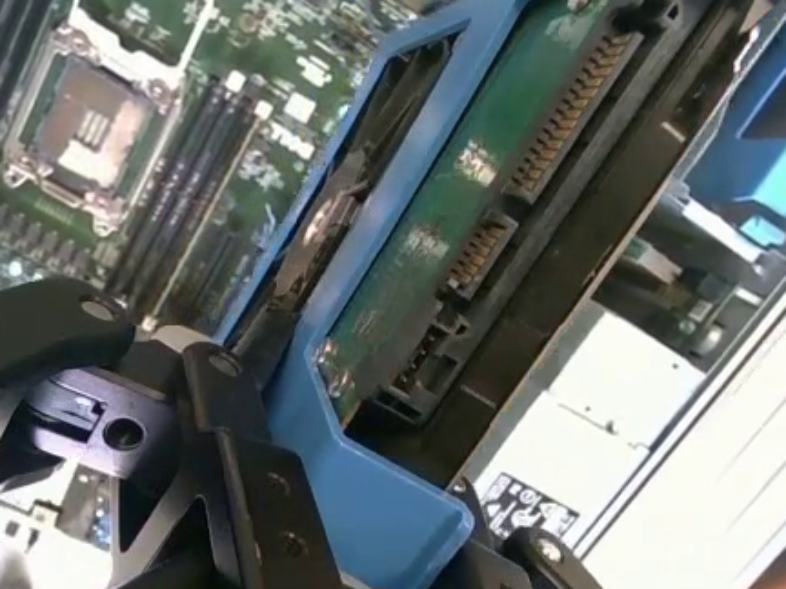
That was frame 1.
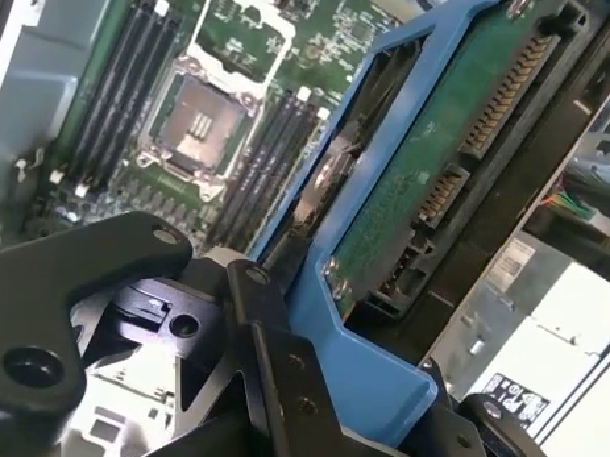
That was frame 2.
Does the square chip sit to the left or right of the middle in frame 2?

left

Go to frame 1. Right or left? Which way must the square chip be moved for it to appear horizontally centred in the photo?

right

